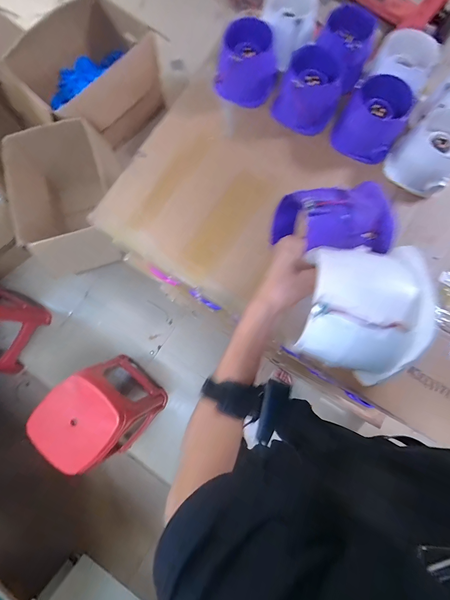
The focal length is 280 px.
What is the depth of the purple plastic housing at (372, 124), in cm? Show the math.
Opposite edges: (397, 77), (348, 157)
Physical span ≈ 20.3 cm
Span in pixels = √((397 − 348)² + (157 − 77)²) = 94 px
Depth = focal length × physical span / span in pixels = 280 × 20.3 / 94 = 60.5 cm
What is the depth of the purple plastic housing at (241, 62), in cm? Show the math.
Opposite edges: (245, 16), (245, 107)
Physical span ≈ 20.7 cm
Span in pixels = 107 − 16 = 91 px
Depth = focal length × physical span / span in pixels = 280 × 20.7 / 91 = 63.7 cm
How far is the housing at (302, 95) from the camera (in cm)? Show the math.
Opposite edges: (327, 50), (294, 132)
Physical span ≈ 19.9 cm
Span in pixels = √((327 − 294)² + (132 − 50)²) = 88 px
Depth = focal length × physical span / span in pixels = 280 × 19.9 / 88 = 63.3 cm
